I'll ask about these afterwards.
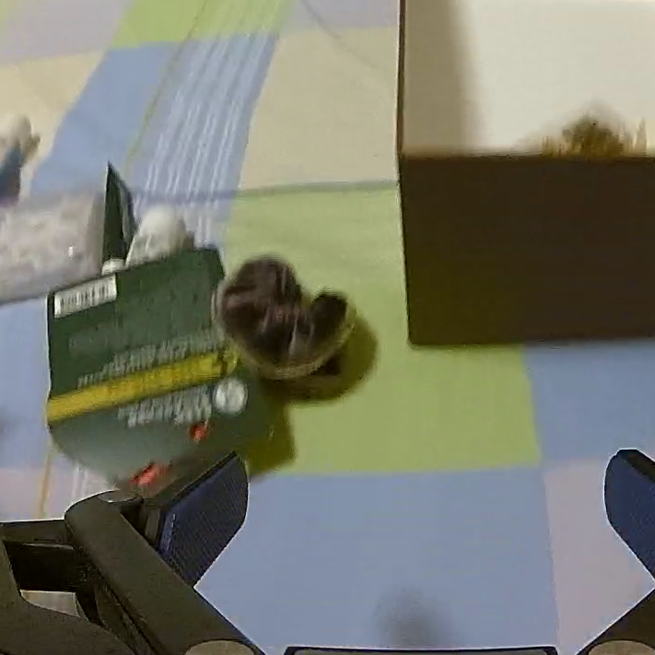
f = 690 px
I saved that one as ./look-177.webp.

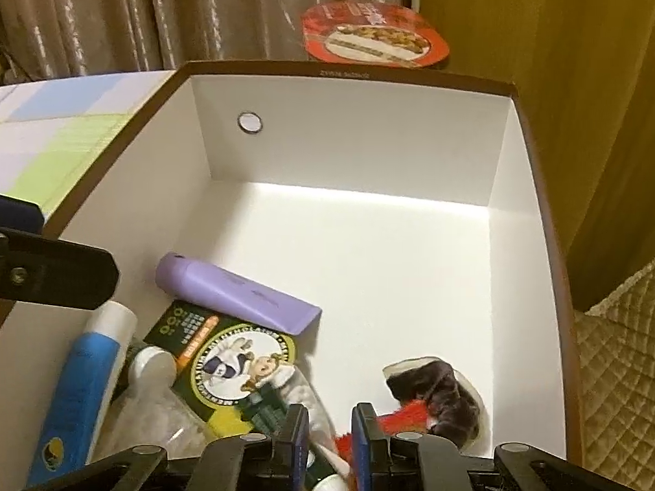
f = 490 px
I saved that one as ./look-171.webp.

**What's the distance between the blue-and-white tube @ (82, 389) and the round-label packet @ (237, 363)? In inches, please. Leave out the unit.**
3.7

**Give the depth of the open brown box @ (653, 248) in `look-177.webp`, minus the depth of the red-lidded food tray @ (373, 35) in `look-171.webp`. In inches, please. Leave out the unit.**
-5.6

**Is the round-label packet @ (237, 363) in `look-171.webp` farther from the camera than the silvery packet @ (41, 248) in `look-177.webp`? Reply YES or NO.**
NO

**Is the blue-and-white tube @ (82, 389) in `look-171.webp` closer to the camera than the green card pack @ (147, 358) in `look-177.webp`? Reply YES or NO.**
YES

